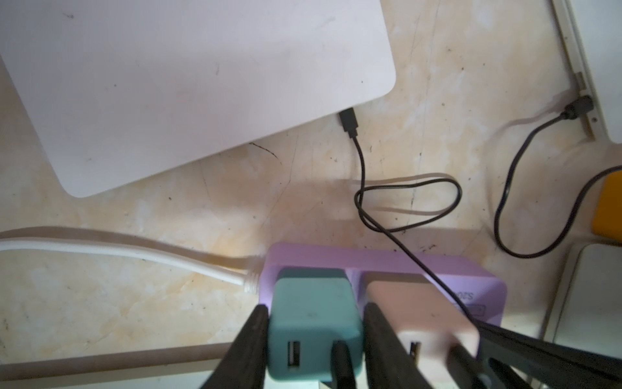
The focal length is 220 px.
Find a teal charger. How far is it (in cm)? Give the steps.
Pixel: (314, 311)
Edges: (269, 324), (362, 325)
Apparent span = √((362 − 269)² + (325 − 324)²) = 93 px
Physical span ≈ 3.7 cm
Depth = focal length × physical span ÷ apparent span = 220 × 3.7 ÷ 93 = 8.8 cm
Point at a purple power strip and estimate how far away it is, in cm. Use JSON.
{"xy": [480, 289], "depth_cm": 13.7}
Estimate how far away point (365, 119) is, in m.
0.148
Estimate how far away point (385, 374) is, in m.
0.065
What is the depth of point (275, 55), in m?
0.125
